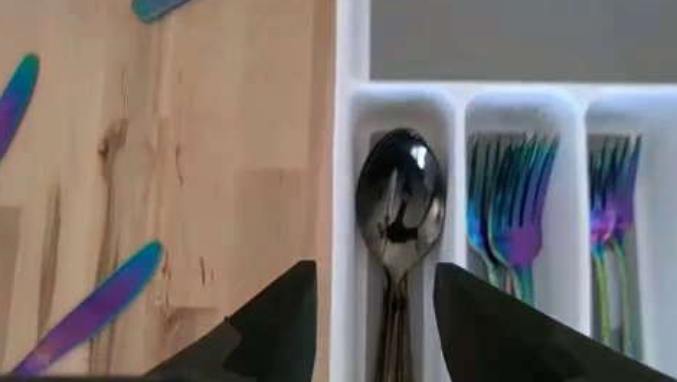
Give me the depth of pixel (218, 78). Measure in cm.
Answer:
Pixel (218, 78) sits about 29.2 cm away.
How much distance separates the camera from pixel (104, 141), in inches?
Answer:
Depth: 11.4 in.
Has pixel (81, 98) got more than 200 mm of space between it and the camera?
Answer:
Yes
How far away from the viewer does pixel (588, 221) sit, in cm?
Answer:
Around 24.1 cm.
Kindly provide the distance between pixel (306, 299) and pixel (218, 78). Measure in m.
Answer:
0.236 m or so.
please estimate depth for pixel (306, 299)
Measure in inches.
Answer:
3.3 in.
